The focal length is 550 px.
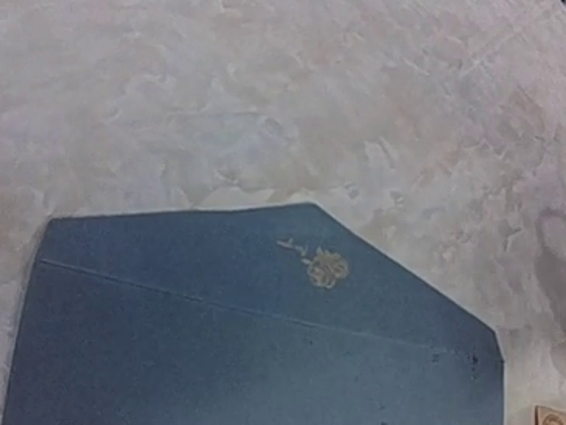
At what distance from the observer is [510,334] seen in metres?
0.276

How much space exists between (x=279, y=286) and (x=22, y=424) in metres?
0.115

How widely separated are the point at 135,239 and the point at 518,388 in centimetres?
20.7

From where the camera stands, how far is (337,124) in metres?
0.281

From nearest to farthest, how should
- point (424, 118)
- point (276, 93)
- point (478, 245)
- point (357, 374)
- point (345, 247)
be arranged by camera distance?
point (357, 374), point (345, 247), point (276, 93), point (478, 245), point (424, 118)

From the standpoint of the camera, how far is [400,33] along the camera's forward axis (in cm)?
34.8

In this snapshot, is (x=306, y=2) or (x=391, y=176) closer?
(x=391, y=176)

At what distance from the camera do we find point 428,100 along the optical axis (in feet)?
1.077

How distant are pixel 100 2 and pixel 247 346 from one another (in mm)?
176

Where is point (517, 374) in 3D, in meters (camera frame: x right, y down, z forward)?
(0.125, 0.086, 0.266)

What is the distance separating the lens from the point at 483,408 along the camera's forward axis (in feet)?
0.807

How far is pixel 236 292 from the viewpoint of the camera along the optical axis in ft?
0.705

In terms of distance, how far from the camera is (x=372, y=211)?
0.266 metres

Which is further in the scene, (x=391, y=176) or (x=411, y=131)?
(x=411, y=131)

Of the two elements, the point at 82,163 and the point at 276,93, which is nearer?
the point at 82,163

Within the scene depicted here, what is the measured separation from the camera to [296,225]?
0.795 ft

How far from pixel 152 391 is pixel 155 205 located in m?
0.073

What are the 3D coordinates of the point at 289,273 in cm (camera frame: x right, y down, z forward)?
(0.3, 2.6, 23.0)

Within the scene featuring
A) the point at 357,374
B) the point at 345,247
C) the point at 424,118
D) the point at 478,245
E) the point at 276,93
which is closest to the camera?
the point at 357,374

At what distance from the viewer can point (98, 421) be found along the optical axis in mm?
170

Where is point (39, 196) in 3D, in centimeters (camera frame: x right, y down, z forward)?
(-9.2, -0.7, 19.4)

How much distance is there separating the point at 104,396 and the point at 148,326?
0.031 m

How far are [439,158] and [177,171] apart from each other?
158mm
